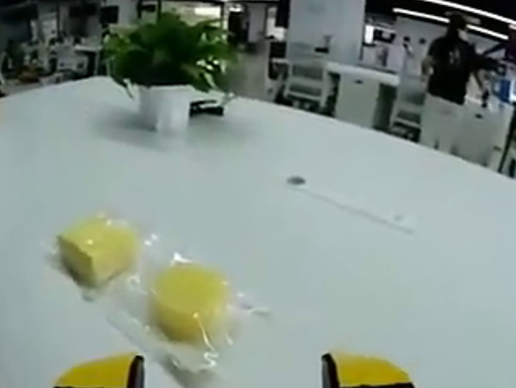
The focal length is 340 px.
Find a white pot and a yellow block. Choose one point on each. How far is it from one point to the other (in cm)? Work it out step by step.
White pot: pixel (166, 103), depth: about 86.1 cm
Yellow block: pixel (187, 293), depth: about 33.0 cm
Gap across the image: about 37.9 cm
Depth gap = 86.1 - 33.0 = 53.1 cm
Total distance = sqrt(gap across the image^2 + depth gap^2) = sqrt(37.9^2 + 53.1^2) = 65.2 cm
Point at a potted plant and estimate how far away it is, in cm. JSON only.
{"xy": [169, 57], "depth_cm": 77.7}
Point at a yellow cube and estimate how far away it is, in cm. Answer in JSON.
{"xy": [101, 245], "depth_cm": 38.3}
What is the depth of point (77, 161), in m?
0.71
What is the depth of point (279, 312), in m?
0.36
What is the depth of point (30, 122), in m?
1.01
